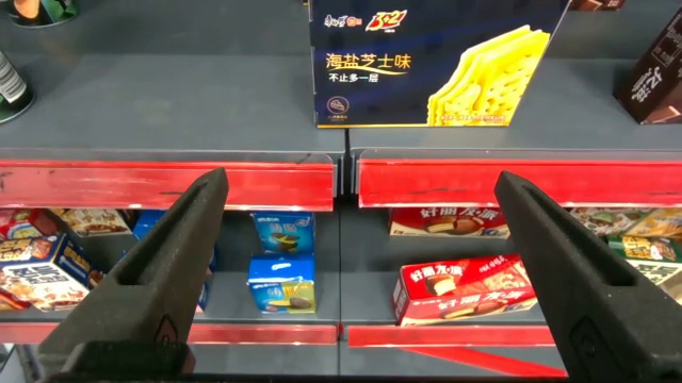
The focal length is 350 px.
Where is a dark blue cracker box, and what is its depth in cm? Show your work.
Location: (280, 282)
Edges: (247, 284), (313, 283)
Apparent size = √((313 - 247)² + (284 - 283)²) = 66 px
Physical size ≈ 9.8 cm
Depth = focal length · physical size / apparent size = 350 · 9.8 / 66 = 52.0 cm
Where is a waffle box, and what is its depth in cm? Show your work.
Location: (424, 63)
Edges: (313, 63), (537, 63)
Apparent size = 537 - 313 = 224 px
Physical size ≈ 15.3 cm
Depth = focal length · physical size / apparent size = 350 · 15.3 / 224 = 23.9 cm
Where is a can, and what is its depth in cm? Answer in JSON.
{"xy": [17, 97], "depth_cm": 29.7}
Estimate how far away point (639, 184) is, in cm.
26.6
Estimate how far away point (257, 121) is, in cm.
29.0
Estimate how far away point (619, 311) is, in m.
0.068
